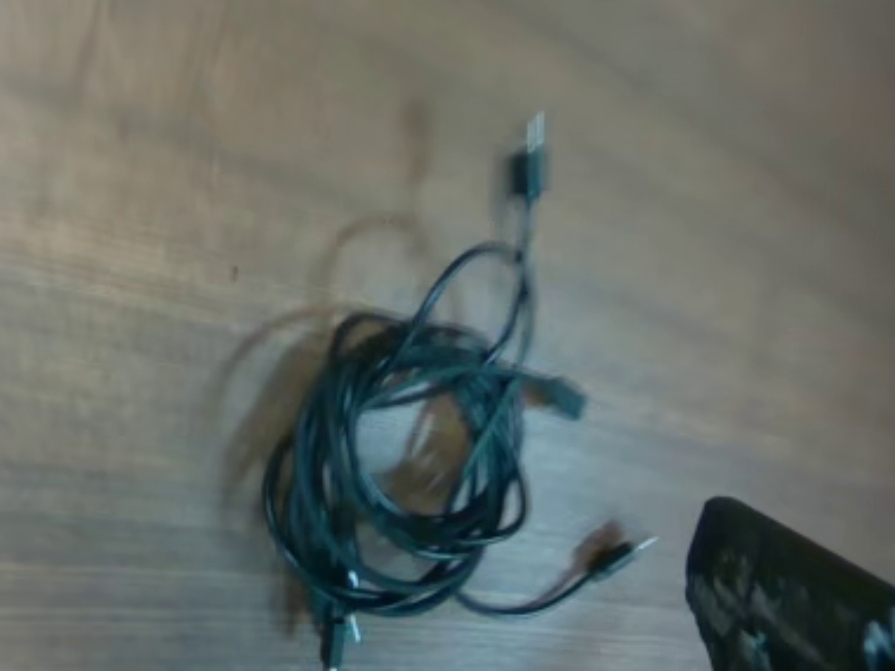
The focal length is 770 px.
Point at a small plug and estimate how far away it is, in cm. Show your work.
Position in the image: (528, 161)
Edges: (527, 128), (527, 201)
Size in the image = 201 − 128 = 73 px
Real size ≈ 3.2 cm
Depth = focal length × real size / size in the image = 770 × 3.2 / 73 = 33.8 cm
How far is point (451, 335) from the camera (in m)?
0.297
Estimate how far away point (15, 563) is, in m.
0.219
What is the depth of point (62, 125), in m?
0.228
